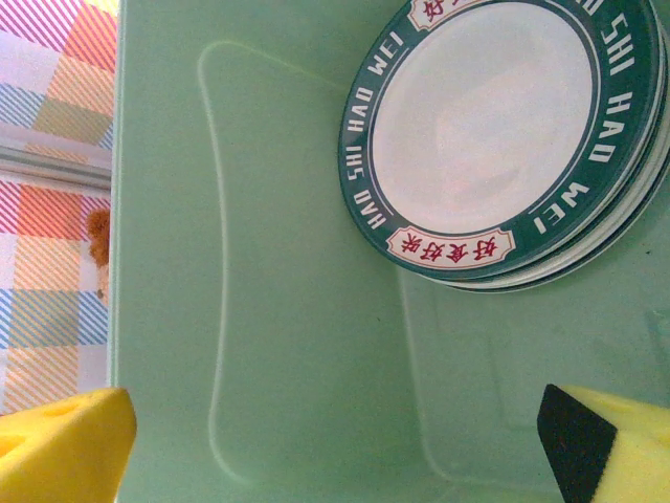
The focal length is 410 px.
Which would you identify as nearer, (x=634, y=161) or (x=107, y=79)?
(x=634, y=161)

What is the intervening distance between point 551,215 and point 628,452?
144mm

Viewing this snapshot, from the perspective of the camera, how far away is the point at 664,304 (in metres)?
0.195

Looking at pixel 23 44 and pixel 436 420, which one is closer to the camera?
pixel 436 420

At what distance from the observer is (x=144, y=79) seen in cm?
20.8

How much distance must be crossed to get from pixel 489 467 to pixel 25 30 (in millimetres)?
611

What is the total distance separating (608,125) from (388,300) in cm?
16.7

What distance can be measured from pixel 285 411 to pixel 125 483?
0.081 meters

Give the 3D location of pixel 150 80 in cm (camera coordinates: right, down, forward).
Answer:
(-9.3, -8.9, 21.0)

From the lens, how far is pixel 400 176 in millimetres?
255

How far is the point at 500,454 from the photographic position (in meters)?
0.241

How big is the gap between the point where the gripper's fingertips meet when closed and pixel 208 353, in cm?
12.4

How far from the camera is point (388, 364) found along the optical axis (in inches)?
11.01

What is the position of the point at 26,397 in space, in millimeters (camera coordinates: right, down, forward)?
(-426, 203, 573)

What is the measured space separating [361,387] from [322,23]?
23.7 cm

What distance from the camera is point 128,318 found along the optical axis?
181 mm

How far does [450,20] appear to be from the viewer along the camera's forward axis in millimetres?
234

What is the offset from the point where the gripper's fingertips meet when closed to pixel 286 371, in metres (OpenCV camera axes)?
(-0.026, 0.030, 0.134)

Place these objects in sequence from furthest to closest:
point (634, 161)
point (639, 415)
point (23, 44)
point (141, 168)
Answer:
1. point (23, 44)
2. point (141, 168)
3. point (634, 161)
4. point (639, 415)

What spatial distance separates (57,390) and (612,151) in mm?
717

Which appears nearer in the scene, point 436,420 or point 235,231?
point 235,231

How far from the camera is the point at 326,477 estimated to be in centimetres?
22.7

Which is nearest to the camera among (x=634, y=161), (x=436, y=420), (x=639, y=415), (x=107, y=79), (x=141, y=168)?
(x=639, y=415)

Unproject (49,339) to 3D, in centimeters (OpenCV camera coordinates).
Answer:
(-42.2, 13.0, 61.4)

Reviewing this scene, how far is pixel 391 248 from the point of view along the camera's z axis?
25.6 cm

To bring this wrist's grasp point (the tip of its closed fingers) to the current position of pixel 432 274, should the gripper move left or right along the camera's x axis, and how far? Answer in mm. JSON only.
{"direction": "right", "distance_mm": 57}

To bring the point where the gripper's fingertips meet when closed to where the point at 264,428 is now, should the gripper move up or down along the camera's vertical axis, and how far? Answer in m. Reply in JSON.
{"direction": "down", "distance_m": 0.055}
